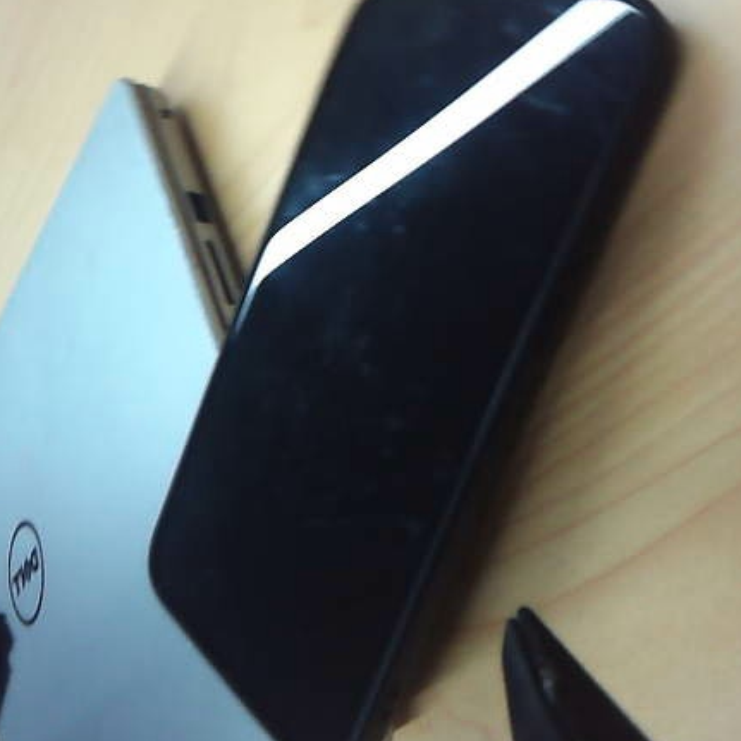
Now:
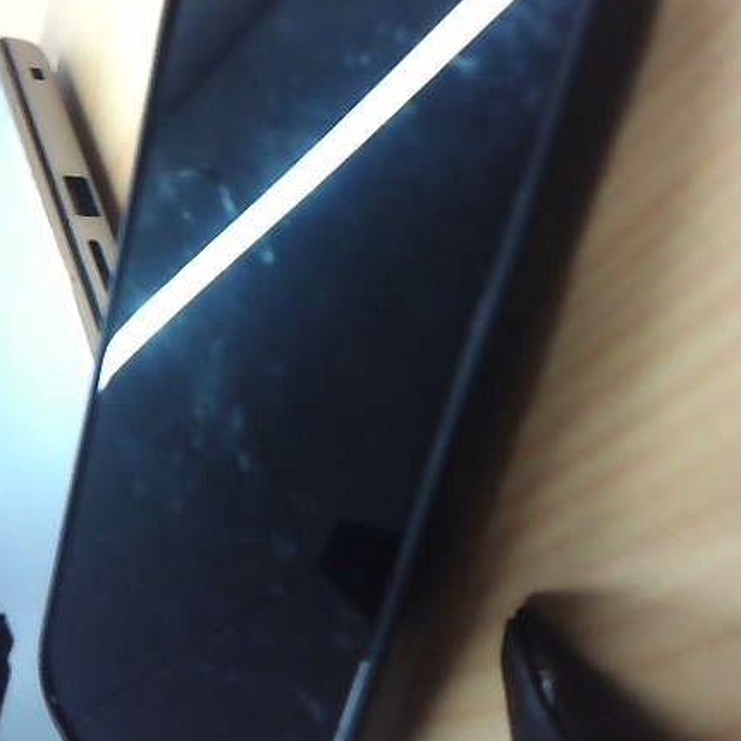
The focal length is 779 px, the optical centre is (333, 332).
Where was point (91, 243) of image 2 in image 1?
[207, 242]
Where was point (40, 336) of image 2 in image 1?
[156, 314]
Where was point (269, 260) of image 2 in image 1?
[395, 231]
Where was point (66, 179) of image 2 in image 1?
[187, 193]
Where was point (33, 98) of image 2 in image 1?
[163, 130]
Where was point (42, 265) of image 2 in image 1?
[167, 256]
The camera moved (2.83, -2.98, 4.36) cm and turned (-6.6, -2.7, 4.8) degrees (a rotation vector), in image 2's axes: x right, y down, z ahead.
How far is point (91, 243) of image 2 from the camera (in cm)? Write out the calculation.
Match in image 1: (207, 242)
Lens distortion: small
With the camera's turn undone = (207, 242) rotated by (6.6, 2.7, -4.8) degrees = (231, 160)
Shift in x = 231 - 91 = 140 px
Pixels from centre = 231 - 333 = -102 px
Depth = (focal length · move right - pixels from centre · move ahead) / shift = (779 · 2.83 - (-102) · 4.36) / 140 = (2204.57 - (-444.72)) / 140 = 2649.29 / 140 = 18.9 cm
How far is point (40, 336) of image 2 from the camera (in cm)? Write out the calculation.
Match in image 1: (156, 314)
Lens distortion: small
With the camera's turn undone = (156, 314) rotated by (6.6, 2.7, -4.8) degrees = (188, 238)
Shift in x = 188 - 40 = 148 px
Pixels from centre = 188 - 333 = -145 px
Depth = (focal length · move right - pixels from centre · move ahead) / shift = (779 · 2.83 - (-145) · 4.36) / 148 = (2204.57 - (-632.2)) / 148 = 2836.77 / 148 = 19.2 cm
